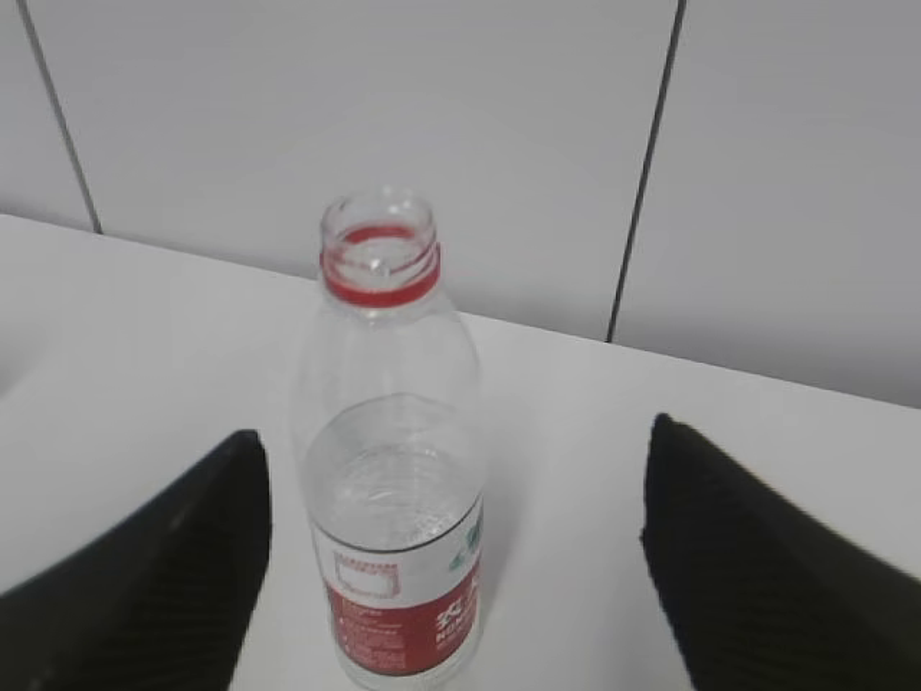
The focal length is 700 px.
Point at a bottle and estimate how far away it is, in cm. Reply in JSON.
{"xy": [392, 468], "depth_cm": 20.6}
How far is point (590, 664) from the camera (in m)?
0.317
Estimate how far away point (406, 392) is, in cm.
19.9
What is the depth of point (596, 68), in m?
0.377
